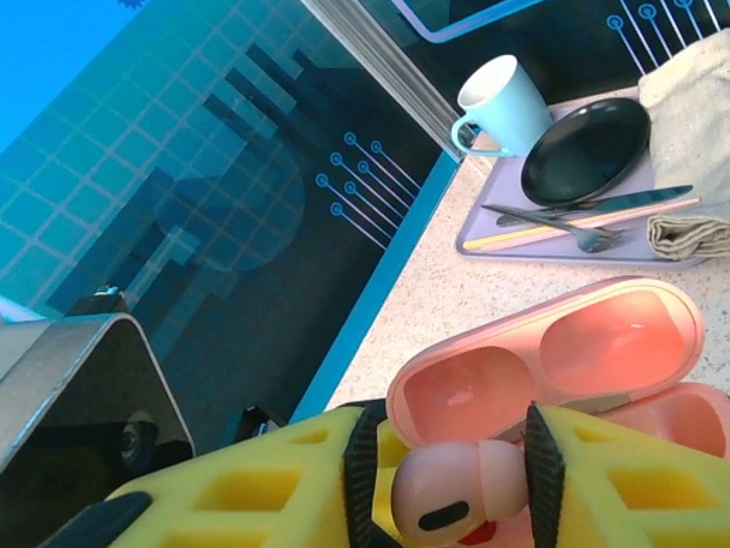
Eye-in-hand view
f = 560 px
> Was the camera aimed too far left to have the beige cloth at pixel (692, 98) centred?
yes
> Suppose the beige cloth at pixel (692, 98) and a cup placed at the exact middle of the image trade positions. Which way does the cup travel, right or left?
right
